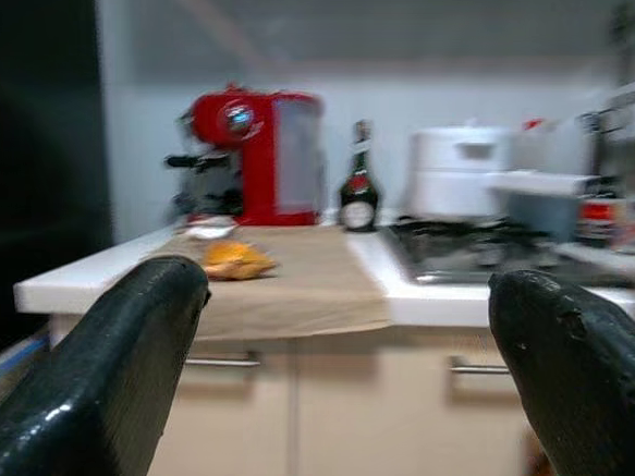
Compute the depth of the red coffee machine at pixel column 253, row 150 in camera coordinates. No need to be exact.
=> 32in
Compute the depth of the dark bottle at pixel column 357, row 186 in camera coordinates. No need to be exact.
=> 36in
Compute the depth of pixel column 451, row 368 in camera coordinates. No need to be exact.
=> 20in
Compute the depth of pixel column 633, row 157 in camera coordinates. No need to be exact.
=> 35in
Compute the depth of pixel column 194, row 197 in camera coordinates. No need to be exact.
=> 35in
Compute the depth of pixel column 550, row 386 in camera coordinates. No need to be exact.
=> 3in
